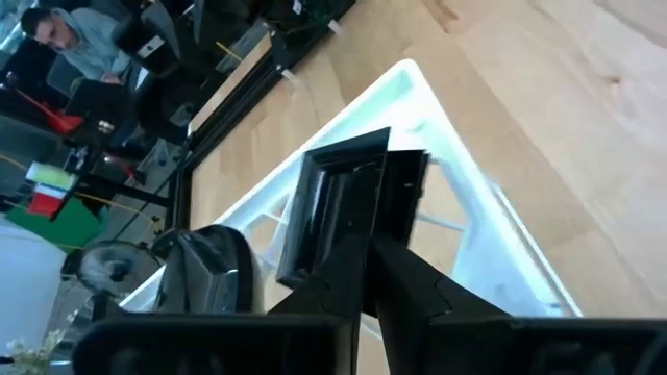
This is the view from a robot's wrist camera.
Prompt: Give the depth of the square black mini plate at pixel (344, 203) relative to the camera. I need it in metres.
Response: 0.141 m

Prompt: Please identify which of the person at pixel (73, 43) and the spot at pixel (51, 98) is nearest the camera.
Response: The person at pixel (73, 43)

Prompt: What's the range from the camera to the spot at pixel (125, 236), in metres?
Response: 3.360 m

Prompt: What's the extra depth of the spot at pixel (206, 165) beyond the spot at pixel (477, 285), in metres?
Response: 0.551 m

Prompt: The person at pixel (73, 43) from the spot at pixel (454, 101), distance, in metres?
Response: 2.441 m

